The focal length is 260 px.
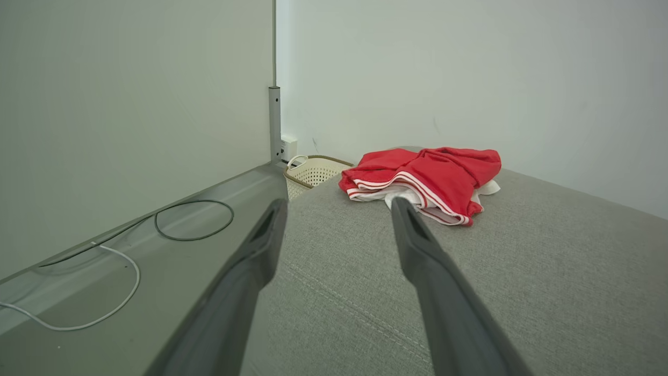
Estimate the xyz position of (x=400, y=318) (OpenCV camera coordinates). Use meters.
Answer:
(0.054, 0.107, 0.217)

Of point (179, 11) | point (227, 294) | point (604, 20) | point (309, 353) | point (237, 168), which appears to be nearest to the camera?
point (227, 294)

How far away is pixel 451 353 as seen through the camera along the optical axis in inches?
2.24

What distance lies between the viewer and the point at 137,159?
60.7cm

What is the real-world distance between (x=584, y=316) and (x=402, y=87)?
634mm

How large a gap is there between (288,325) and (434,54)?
68.5cm

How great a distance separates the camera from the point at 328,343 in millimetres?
201

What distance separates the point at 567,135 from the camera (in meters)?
0.55

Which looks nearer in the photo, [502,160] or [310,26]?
[502,160]

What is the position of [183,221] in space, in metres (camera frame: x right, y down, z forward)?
(-0.421, 0.094, 0.731)

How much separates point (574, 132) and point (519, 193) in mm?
333

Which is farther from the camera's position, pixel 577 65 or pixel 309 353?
pixel 577 65

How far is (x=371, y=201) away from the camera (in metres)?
0.35

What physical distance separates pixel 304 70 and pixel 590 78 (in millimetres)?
748

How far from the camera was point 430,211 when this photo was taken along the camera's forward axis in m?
0.32

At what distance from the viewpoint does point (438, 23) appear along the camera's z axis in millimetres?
615

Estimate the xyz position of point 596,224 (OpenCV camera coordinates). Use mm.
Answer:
(321, 45, 307)

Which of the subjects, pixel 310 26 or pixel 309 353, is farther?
pixel 310 26

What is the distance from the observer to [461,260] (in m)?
0.26

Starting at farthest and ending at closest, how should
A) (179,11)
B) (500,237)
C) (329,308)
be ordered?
(179,11) > (500,237) > (329,308)

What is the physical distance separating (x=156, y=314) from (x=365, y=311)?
470 millimetres

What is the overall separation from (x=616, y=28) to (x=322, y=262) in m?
0.69

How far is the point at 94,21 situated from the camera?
1.497ft
